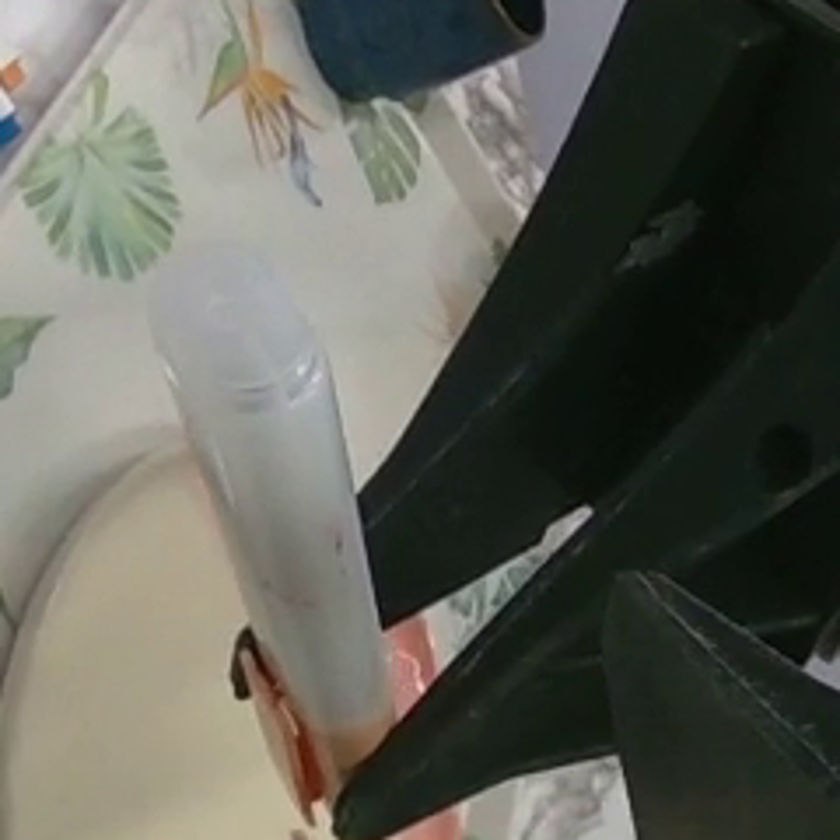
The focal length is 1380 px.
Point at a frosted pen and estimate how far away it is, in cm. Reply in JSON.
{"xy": [246, 369], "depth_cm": 14.7}
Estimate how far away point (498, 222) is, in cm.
64.4
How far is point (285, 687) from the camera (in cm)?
18.9
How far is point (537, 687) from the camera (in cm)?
19.4
